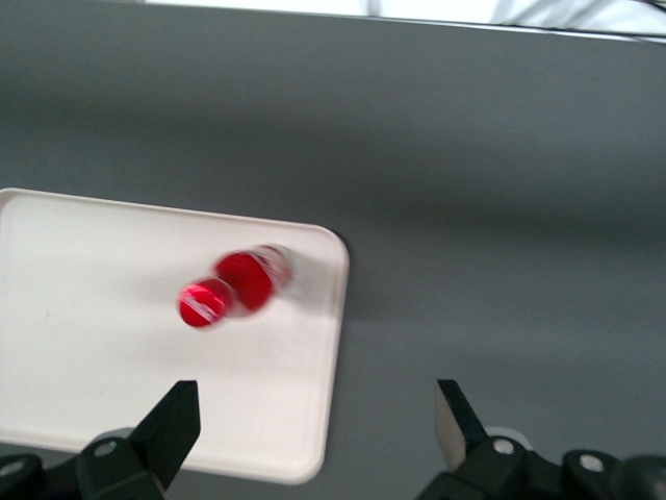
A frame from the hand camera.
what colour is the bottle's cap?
the cap is red.
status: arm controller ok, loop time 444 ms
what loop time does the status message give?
the loop time is 444 ms.
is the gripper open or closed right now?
it's open
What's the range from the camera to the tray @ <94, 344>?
41.0 cm
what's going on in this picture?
a small bottle lies on a tray on a grey surface, with two black gripper fingers at the bottom of the view.
